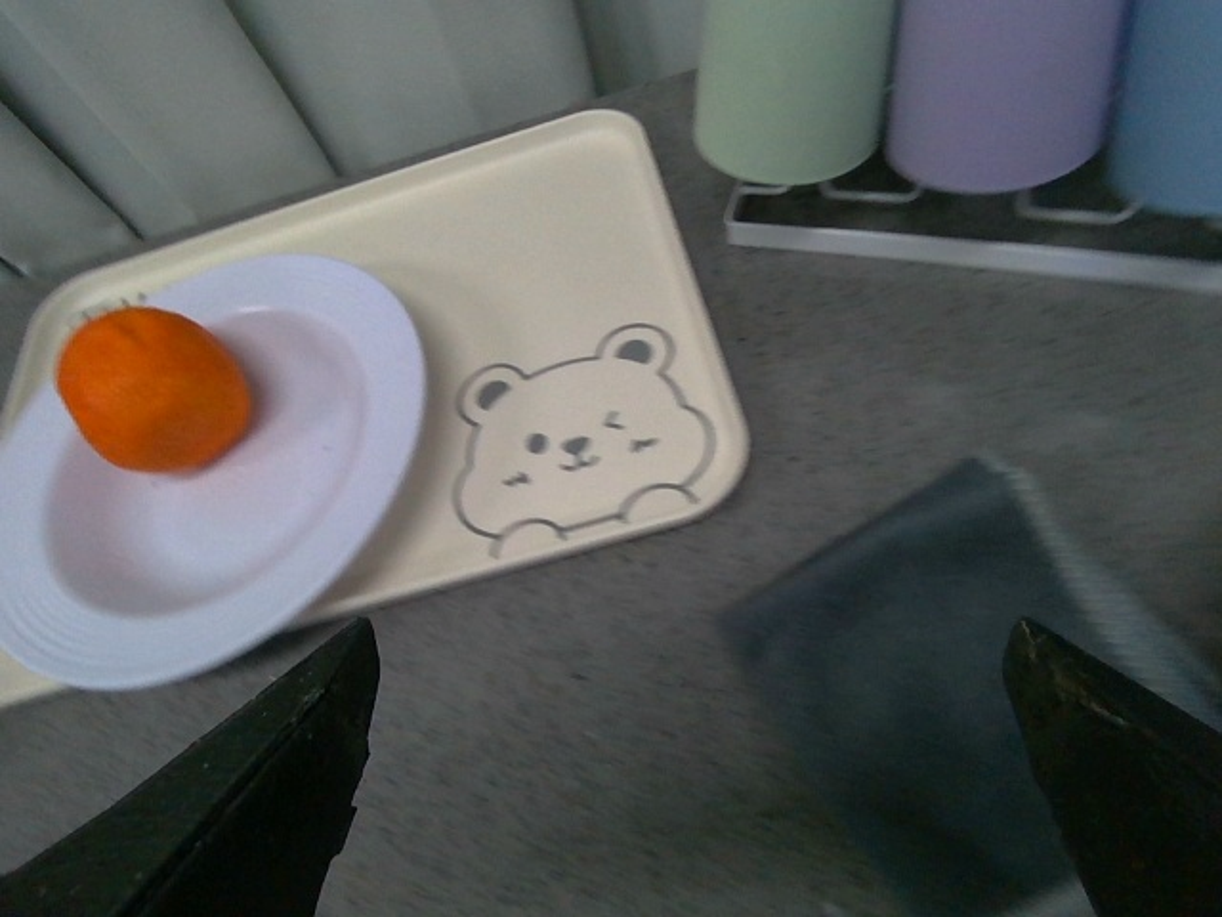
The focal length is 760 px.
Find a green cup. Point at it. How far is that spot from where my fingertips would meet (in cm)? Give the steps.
Where the fingertips would meet: pixel (672, 638), depth ≈ 10.0 cm
Green cup: pixel (791, 86), depth ≈ 28.6 cm
Forward = object depth - fingertip depth = 28.6 - 10.0 = 18.6 cm
Right of the fingertips ≈ 6.0 cm
Down from the fingertips ≈ -16.7 cm
Distance = sqrt(forward^2 + right^2 + down^2) = sqrt(18.6^2 + 6.0^2 + (-16.7)^2) = 25.7 cm
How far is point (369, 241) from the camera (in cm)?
44.0
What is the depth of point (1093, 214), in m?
0.33
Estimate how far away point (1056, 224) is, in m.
0.34
